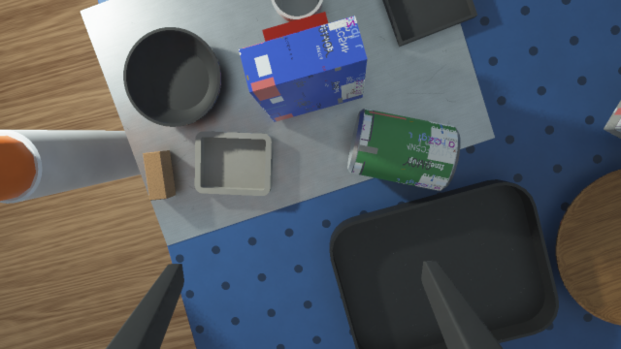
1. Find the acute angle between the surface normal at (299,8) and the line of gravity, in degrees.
0
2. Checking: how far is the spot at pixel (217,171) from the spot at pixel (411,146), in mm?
236
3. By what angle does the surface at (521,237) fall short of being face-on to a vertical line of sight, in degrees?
0
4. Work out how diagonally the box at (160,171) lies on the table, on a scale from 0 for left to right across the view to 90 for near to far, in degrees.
83
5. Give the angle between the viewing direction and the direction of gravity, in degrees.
6
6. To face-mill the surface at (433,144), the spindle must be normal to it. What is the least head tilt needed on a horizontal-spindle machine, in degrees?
72
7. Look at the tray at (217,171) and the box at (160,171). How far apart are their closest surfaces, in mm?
30
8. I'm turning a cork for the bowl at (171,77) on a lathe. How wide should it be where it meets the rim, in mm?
106
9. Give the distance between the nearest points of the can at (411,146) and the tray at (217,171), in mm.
91
